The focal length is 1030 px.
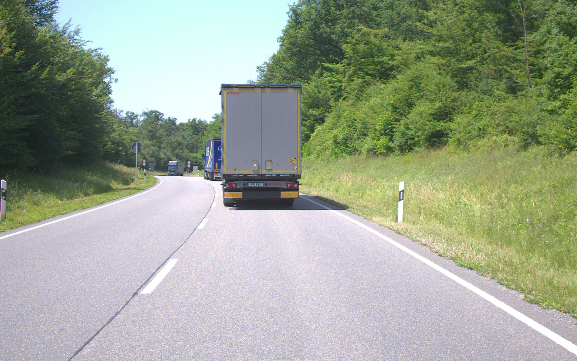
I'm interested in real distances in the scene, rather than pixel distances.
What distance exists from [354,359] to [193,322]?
91.0 inches

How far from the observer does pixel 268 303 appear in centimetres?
1123

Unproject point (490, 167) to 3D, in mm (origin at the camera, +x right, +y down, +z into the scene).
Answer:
(7970, -384, 40243)

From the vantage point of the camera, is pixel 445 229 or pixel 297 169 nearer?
pixel 445 229

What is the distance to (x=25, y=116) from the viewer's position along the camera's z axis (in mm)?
50266

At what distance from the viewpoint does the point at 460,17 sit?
253 ft

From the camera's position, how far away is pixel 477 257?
640 inches

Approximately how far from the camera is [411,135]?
64899mm

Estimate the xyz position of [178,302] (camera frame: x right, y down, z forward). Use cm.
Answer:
(-116, 134, 1108)

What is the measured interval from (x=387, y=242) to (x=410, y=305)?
28.5ft

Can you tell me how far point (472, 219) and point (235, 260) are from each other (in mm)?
9963

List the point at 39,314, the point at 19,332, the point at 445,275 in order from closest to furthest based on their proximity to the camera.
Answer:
the point at 19,332, the point at 39,314, the point at 445,275

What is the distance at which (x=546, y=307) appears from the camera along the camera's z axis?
11000mm

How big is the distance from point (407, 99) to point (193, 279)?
55066mm

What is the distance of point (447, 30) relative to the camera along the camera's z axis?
76.7 meters

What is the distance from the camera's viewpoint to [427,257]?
16.7m

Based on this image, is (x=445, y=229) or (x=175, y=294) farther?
(x=445, y=229)

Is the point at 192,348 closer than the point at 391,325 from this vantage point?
Yes

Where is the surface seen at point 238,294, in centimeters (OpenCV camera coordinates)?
(-55, 134, 1183)

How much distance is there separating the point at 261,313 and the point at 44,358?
2925 mm

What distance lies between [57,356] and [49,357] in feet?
0.24

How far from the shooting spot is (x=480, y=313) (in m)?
10.5

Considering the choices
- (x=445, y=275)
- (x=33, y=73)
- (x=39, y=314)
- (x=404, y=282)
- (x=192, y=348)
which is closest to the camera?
(x=192, y=348)
